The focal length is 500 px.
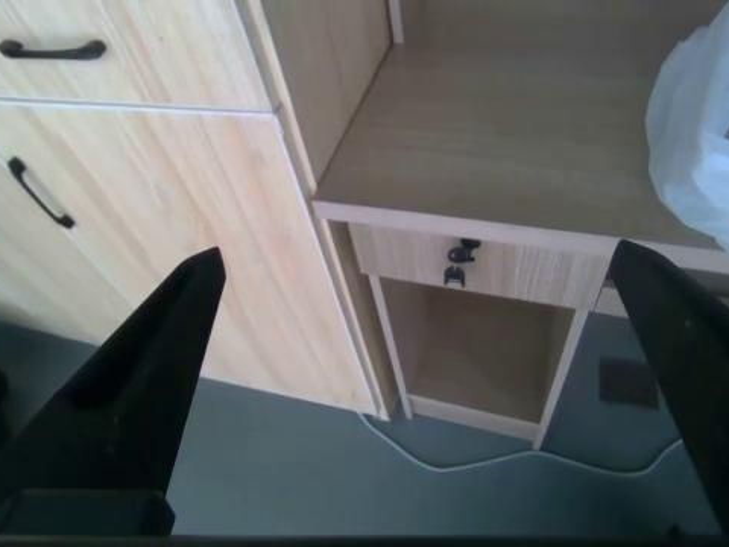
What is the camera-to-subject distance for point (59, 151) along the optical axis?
59.9cm

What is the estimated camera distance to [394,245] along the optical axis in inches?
22.26

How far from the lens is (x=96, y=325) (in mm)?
1064

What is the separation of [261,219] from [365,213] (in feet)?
0.461

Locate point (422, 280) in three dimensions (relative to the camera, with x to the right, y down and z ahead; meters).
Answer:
(0.070, 0.009, 0.603)

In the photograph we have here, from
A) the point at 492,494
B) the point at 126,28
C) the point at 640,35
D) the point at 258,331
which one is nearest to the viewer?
the point at 126,28

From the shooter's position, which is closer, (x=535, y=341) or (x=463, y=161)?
(x=463, y=161)

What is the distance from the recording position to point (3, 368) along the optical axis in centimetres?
129.8

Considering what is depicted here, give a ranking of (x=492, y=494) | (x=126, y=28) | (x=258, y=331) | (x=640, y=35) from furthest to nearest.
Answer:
(x=492, y=494) > (x=258, y=331) > (x=640, y=35) > (x=126, y=28)

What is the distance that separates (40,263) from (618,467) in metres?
1.154

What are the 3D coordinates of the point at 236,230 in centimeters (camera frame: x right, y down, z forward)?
(-16.2, -5.4, 62.5)

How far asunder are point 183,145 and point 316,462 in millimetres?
749

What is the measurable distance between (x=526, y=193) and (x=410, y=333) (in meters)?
0.447

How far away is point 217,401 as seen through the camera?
3.828ft

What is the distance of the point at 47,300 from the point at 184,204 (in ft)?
2.023

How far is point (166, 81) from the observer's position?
46.7 centimetres

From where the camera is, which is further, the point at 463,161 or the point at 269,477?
the point at 269,477

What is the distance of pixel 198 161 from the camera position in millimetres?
544

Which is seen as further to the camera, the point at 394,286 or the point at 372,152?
the point at 394,286

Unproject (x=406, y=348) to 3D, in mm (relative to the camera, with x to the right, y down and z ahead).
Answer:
(74, 136, 889)

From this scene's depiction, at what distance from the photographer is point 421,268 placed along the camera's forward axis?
0.582 m

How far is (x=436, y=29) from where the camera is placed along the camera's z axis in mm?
712

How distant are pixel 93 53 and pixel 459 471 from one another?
0.919 meters
